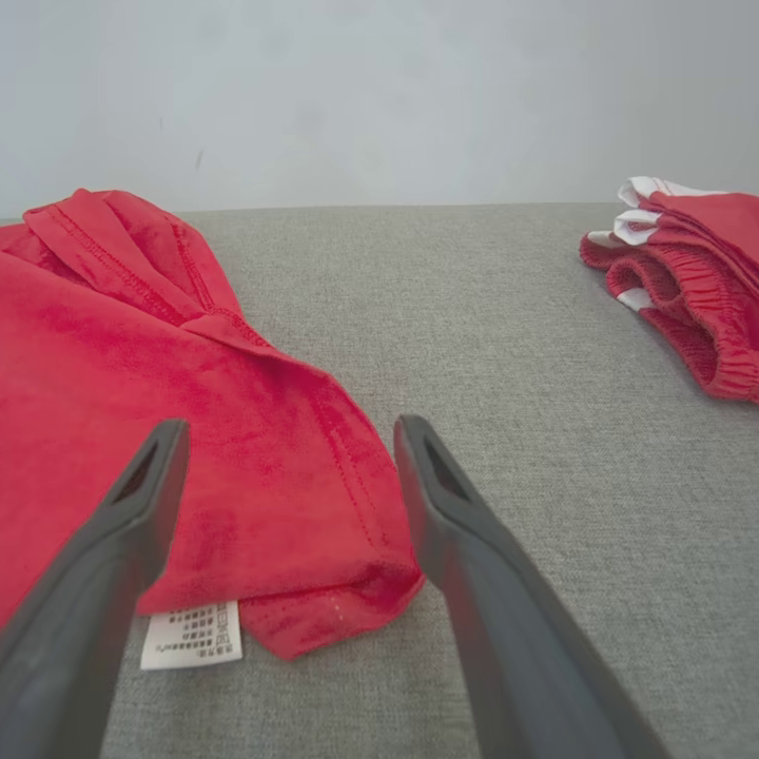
Give me the depth of the white label at pixel (194, 639).
(1) 9 cm
(2) 5 cm
(3) 14 cm
(4) 23 cm
(3)
